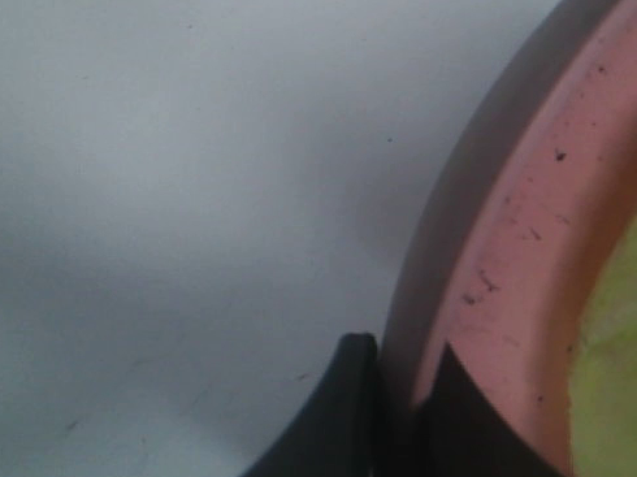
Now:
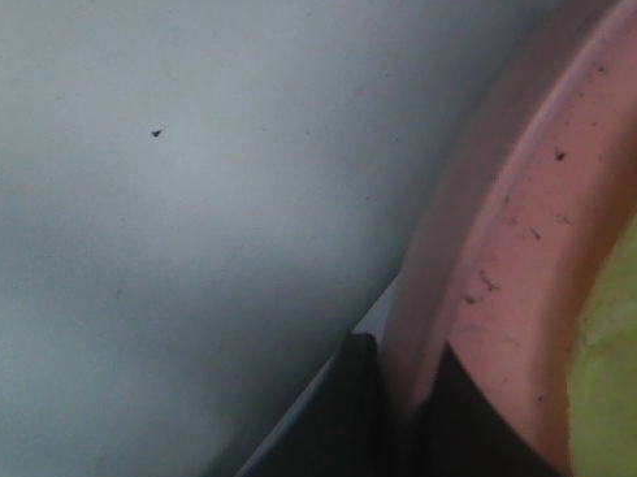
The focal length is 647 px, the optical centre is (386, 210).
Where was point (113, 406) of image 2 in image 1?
hidden
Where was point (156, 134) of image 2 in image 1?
out of view
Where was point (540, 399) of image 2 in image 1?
moved
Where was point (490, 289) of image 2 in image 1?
moved
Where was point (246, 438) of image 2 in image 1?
out of view
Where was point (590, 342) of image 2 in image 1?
moved
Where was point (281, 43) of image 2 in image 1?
out of view
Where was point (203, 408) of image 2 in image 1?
out of view
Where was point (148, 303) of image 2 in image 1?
out of view
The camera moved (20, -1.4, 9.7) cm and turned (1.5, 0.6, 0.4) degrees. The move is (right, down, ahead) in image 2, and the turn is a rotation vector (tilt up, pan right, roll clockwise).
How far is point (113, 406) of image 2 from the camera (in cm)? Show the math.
In image 1: hidden, so can't triangulate
Depth ≈ 22.1 cm
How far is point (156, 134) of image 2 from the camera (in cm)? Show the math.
In image 1: out of view, so can't triangulate
Depth ≈ 20.4 cm
